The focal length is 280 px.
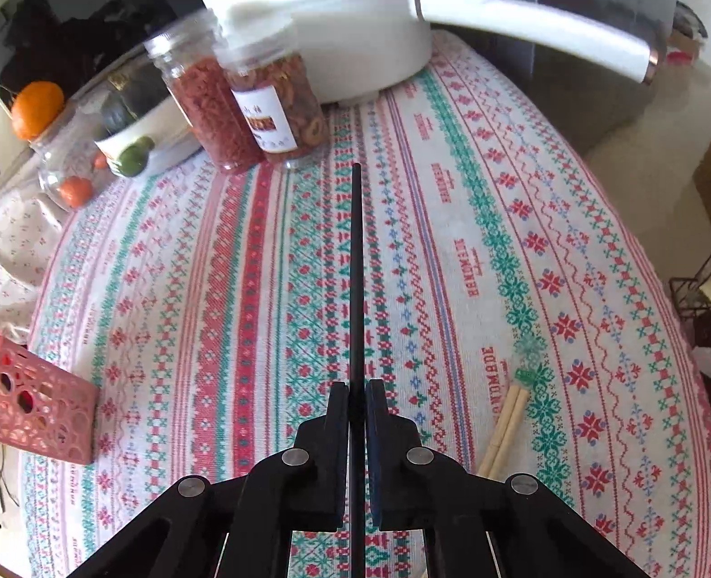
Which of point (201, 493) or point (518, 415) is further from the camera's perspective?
point (518, 415)

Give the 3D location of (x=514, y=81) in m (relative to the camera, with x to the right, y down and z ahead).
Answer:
(0.221, -0.294, 0.357)

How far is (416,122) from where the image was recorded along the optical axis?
261 millimetres

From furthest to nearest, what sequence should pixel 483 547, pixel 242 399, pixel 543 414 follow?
pixel 242 399
pixel 543 414
pixel 483 547

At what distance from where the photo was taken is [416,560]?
0.374 feet

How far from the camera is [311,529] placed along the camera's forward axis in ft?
0.210

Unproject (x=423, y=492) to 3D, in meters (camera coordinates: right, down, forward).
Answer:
(0.016, 0.049, 0.068)

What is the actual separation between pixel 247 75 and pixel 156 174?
7.44 inches

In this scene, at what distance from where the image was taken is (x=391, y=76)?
0.269 metres

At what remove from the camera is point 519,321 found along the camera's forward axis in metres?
0.164

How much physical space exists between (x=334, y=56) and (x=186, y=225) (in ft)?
0.630

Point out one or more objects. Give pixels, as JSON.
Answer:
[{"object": "black chopstick", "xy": [356, 277]}]

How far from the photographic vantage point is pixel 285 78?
187mm

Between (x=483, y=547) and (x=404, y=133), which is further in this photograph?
(x=404, y=133)

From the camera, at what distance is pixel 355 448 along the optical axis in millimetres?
111

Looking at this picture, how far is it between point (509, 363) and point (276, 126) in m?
0.215

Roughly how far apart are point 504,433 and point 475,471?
23 millimetres

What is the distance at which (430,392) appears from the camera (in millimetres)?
156
